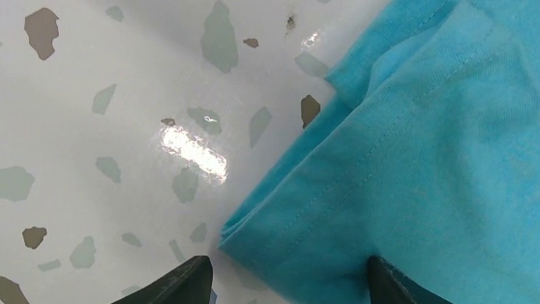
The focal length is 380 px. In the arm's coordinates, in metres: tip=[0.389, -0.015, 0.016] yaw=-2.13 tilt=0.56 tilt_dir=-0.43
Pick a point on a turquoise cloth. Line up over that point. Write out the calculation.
Turquoise cloth: pixel (456, 158)
Where the gripper would land: (288, 263)
Offset right in the image ≈ 0.060 m
Offset up in the image ≈ 0.042 m
Image right, in the arm's axes = (cos(yaw), sin(yaw)) = (cos(-2.13), sin(-2.13)) = (-0.531, -0.848)
Image up, in the arm's axes = (-sin(yaw), cos(yaw)) = (0.848, -0.531)
Move = offset right × image right + offset up × image up = 0.060 × (-0.531, -0.848) + 0.042 × (0.848, -0.531) = (0.004, -0.073) m
Target = tip + move = (0.389, -0.015) + (0.004, -0.073) = (0.393, -0.088) m
Length of the move = √(0.004² + (-0.073)²) = 0.073 m
Lined up to begin with (within 0.02 m)? 0.073 ≥ 0.02, so no
